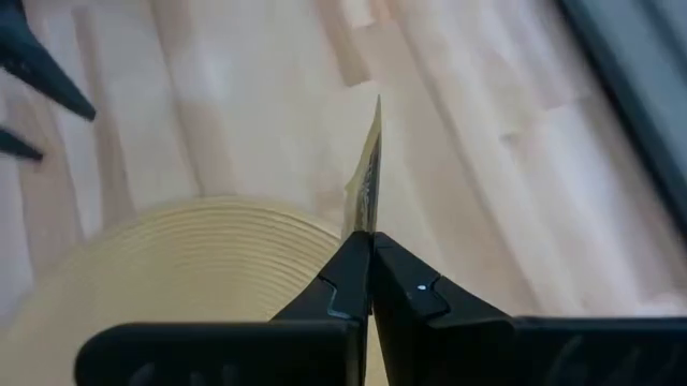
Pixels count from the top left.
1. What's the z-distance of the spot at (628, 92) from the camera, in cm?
The depth is 28.9 centimeters.
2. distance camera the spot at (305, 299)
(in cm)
The spot at (305, 299) sits about 6.5 centimeters away.
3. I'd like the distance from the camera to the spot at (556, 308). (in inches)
Looks like 10.5 inches.
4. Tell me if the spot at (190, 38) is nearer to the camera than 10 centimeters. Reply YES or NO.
NO.
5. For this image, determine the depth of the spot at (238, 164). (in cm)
The spot at (238, 164) sits about 28.8 centimeters away.
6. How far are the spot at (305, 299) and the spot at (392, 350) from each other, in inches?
Roughly 1.3 inches.
